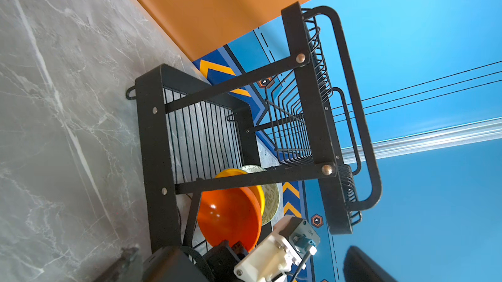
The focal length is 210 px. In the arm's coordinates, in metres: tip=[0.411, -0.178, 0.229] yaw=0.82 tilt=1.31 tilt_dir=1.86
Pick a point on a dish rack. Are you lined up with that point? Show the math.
Dish rack: pixel (197, 129)
Where the gripper would land if lowered vertically: (29, 262)
Offset right in the picture: about 0.173 m
Offset up in the picture: about 0.222 m
Picture right, in the arm's axes = (cos(yaw), sin(yaw)) = (cos(0.82), sin(0.82)) = (0.682, 0.731)
Picture up, in the arm's axes = (-sin(yaw), cos(yaw)) = (-0.731, 0.682)
Move = offset right * picture right + offset up * picture up = 0.173 * (0.682, 0.731) + 0.222 * (-0.731, 0.682) = (-0.044, 0.278) m
Goal = tip + move = (0.411, -0.178) + (-0.044, 0.278) = (0.367, 0.100) m
Distance to move = sqrt((-0.044)^2 + 0.278^2) = 0.281 m
Lined up (within 0.02 m)? 0.281 >= 0.02, so no
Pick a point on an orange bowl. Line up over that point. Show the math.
Orange bowl: pixel (228, 218)
Where the gripper would land if lowered vertically: (29, 262)
Offset right in the picture: about 0.192 m
Offset up in the picture: about 0.059 m
Picture right, in the arm's axes = (cos(yaw), sin(yaw)) = (cos(0.82), sin(0.82)) = (0.682, 0.731)
Picture up, in the arm's axes = (-sin(yaw), cos(yaw)) = (-0.731, 0.682)
Move = offset right * picture right + offset up * picture up = 0.192 * (0.682, 0.731) + 0.059 * (-0.731, 0.682) = (0.088, 0.181) m
Goal = tip + move = (0.411, -0.178) + (0.088, 0.181) = (0.499, 0.003) m
Distance to move = sqrt(0.088^2 + 0.181^2) = 0.201 m
Lined up before the move (within 0.02 m)? 0.201 >= 0.02, so no
